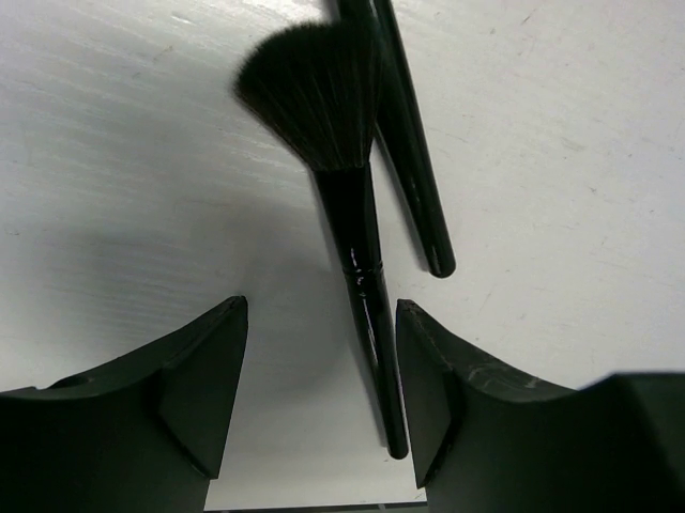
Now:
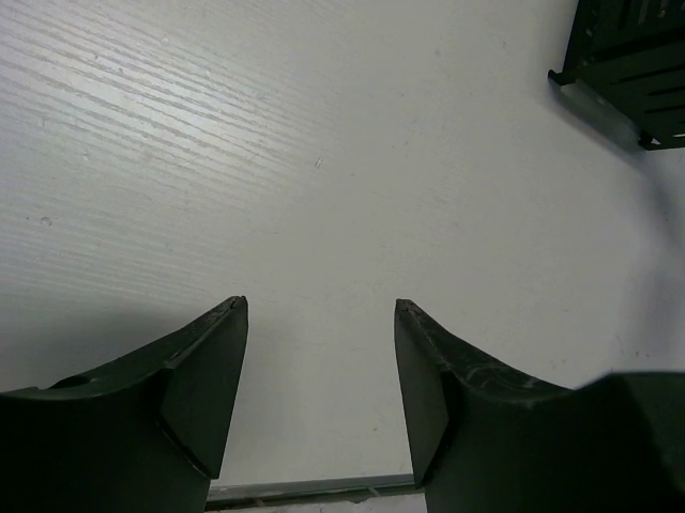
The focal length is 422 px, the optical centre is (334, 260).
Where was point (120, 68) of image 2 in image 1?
out of view
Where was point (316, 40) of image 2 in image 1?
out of view
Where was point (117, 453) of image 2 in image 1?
on the gripper
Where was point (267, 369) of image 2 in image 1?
hidden
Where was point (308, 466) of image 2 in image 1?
[282, 497]
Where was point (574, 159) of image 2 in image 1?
out of view
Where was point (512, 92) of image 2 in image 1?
out of view
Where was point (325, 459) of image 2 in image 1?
[307, 490]
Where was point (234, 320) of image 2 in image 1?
on the gripper
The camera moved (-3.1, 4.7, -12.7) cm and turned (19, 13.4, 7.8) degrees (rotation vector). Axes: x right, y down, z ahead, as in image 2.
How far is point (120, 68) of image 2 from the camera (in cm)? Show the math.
In image 1: out of view, so can't triangulate
Estimated depth ~ 19.5 cm
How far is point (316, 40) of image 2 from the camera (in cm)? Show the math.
In image 1: out of view, so can't triangulate
Estimated depth ~ 24.2 cm
